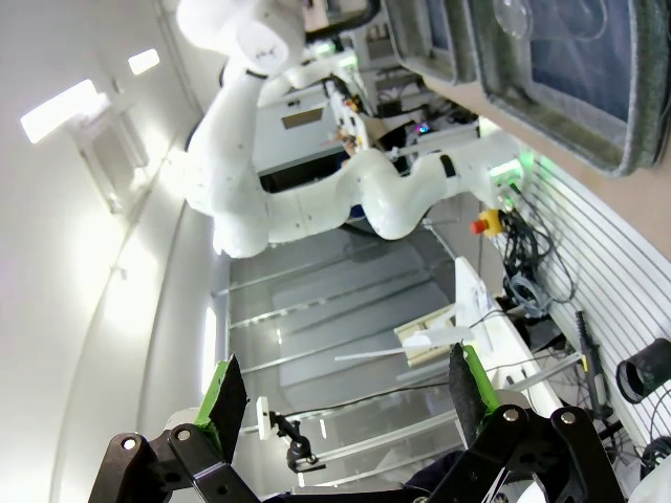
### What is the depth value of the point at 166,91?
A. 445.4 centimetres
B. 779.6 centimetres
A.

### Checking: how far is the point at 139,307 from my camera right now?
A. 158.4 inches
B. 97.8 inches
B.

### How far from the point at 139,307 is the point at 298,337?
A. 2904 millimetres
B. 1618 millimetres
B.

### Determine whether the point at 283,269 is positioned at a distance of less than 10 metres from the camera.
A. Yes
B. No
A.

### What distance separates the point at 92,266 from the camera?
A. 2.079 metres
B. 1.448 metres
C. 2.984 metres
A.

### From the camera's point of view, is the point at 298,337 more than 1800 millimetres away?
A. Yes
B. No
A.

